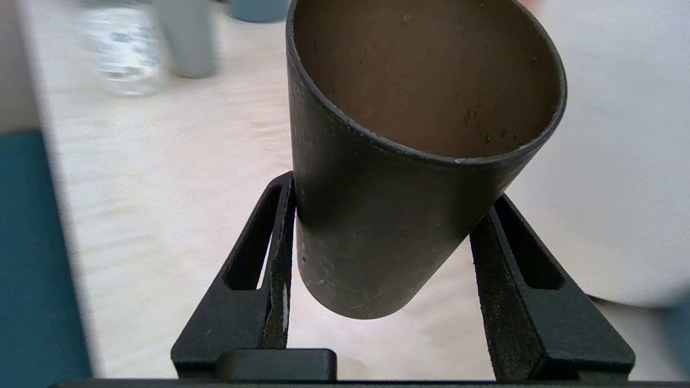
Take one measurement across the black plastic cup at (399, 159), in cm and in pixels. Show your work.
Real size ≈ 6.7 cm
Edge pixels: (293, 159), (529, 159)
Apparent size = 529 − 293 = 236 px
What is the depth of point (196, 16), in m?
0.43
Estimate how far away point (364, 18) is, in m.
0.13
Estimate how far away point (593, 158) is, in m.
0.22
